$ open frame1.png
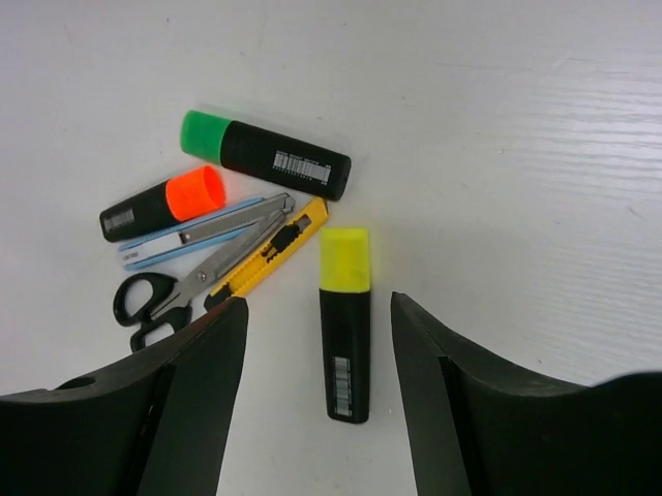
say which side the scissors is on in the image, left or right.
left
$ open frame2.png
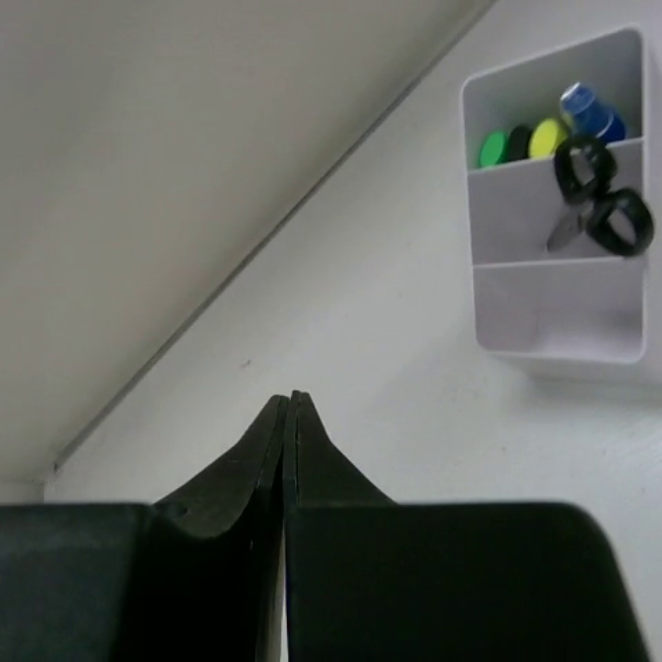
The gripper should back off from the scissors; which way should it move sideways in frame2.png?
left
